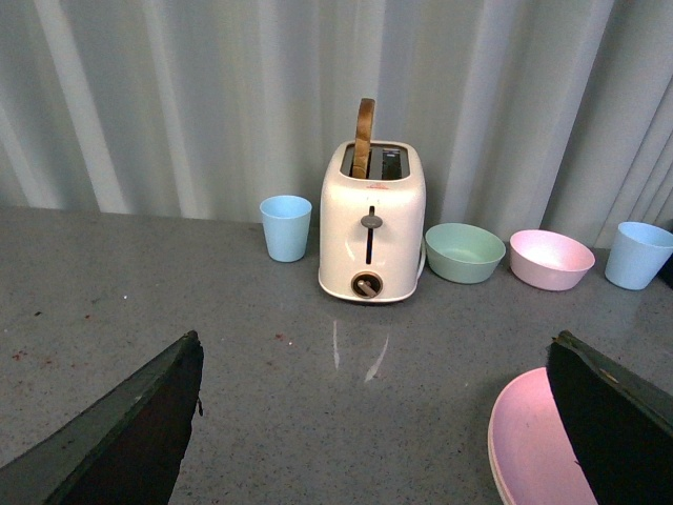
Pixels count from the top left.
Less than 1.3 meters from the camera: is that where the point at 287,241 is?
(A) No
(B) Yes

B

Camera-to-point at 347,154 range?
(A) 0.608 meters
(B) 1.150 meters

A

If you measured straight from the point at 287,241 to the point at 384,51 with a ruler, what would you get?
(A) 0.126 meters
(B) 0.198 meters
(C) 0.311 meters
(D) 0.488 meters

C

